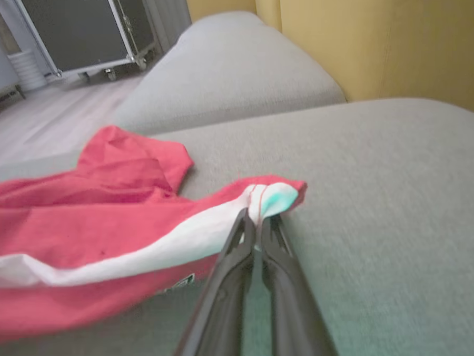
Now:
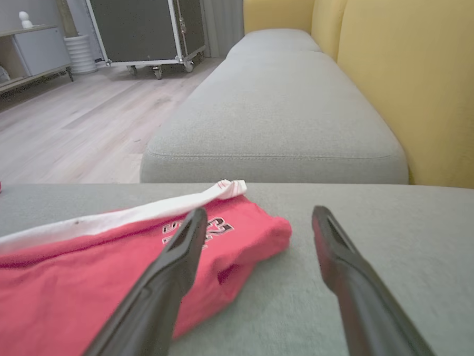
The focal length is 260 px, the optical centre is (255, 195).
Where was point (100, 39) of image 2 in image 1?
[45, 51]
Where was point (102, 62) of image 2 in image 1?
[52, 75]
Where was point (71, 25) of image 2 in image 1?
[12, 42]
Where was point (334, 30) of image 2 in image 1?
[273, 3]
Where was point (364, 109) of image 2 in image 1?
[303, 60]
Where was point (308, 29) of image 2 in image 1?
[253, 10]
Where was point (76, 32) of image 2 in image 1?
[18, 48]
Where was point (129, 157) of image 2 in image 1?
hidden
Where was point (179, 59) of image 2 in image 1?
[130, 58]
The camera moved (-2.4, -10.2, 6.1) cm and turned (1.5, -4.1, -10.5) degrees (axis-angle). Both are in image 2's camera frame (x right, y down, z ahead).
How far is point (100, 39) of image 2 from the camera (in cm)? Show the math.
Same point in image 1: (45, 51)
Lens distortion: too large to triangulate
Estimated depth: about 218.8 cm
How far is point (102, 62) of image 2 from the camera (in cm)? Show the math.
Same point in image 1: (52, 75)
Lens distortion: too large to triangulate
Estimated depth: about 306.2 cm
